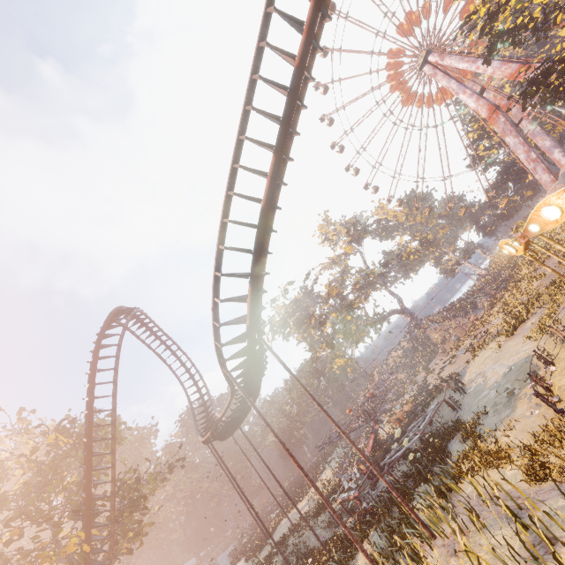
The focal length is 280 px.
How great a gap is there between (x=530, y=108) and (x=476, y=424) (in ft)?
123

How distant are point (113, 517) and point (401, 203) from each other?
56.5 metres

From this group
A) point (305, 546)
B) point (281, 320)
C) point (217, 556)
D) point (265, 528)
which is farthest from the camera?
point (217, 556)

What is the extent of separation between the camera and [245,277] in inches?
404

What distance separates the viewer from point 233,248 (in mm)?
9938

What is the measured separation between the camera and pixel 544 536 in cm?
563

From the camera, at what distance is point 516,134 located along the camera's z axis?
3338cm

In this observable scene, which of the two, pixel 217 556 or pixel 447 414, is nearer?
pixel 447 414

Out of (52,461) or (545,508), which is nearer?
(545,508)

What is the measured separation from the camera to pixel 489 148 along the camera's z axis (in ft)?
155

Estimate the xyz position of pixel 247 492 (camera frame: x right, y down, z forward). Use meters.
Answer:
(-8.94, 53.76, 72.44)

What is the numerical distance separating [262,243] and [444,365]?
3139cm

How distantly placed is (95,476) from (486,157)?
6565cm

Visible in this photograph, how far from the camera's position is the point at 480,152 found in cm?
4878

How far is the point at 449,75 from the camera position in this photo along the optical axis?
121 feet

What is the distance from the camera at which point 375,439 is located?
23906mm

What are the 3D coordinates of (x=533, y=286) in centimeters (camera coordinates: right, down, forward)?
(2310, 37, 2598)

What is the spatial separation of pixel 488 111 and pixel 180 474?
307ft

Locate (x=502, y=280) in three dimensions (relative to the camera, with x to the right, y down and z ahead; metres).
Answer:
(36.11, -0.36, 46.31)

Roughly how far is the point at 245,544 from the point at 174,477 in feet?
124

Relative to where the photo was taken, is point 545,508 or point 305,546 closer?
point 545,508

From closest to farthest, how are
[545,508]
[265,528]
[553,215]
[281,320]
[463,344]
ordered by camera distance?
[553,215] < [545,508] < [265,528] < [463,344] < [281,320]

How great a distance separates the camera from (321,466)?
40406mm
